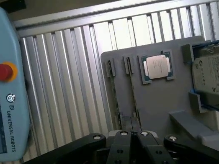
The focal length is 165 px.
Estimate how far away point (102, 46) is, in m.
0.336
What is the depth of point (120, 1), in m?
0.331
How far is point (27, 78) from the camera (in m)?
0.343
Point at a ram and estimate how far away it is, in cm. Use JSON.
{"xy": [132, 92], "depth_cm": 32.9}
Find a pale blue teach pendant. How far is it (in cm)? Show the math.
Location: (1, 98)
Edges: (6, 13), (6, 160)
Apparent size = 160 - 13 = 147 px
True size: about 27.8 cm
Depth = focal length * true size / apparent size = 165 * 27.8 / 147 = 31.2 cm
